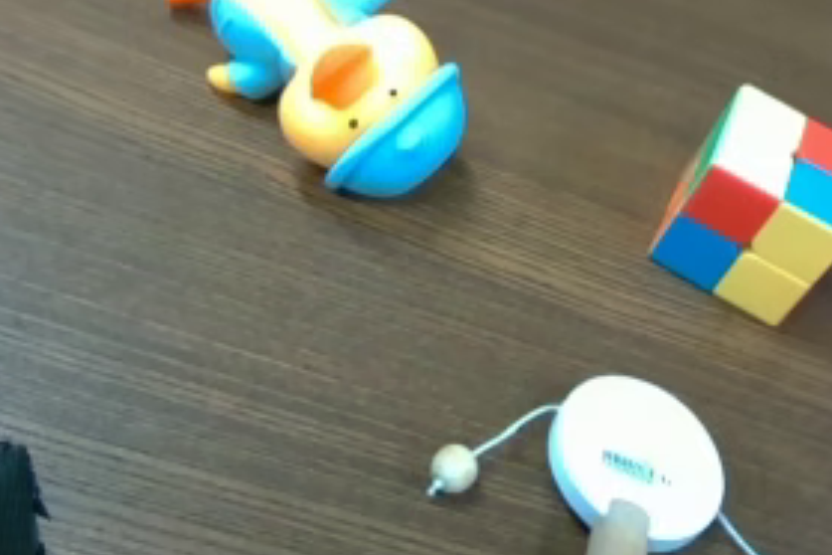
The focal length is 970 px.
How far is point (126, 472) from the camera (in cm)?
22.8
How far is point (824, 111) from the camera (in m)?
0.44
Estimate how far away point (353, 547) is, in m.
0.23
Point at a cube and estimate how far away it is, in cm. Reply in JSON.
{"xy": [764, 204], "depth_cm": 30.2}
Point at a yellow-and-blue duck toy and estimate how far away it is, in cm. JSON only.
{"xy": [347, 67], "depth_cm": 28.4}
